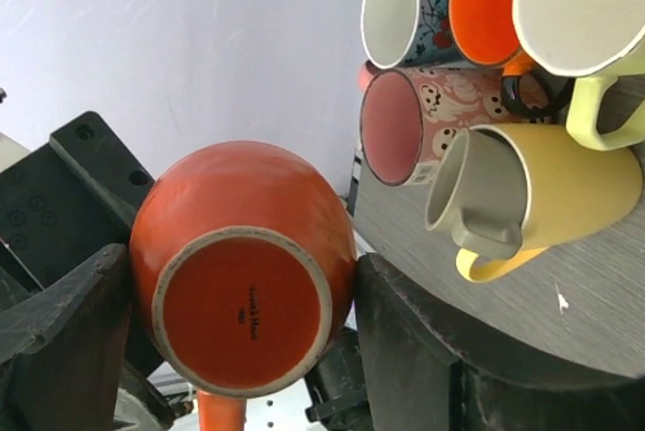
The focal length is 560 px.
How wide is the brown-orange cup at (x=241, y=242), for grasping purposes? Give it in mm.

54 mm

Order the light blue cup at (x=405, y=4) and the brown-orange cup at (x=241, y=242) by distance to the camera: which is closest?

The brown-orange cup

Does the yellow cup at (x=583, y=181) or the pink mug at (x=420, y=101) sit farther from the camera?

The pink mug

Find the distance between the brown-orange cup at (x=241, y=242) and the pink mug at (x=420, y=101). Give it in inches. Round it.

11 in

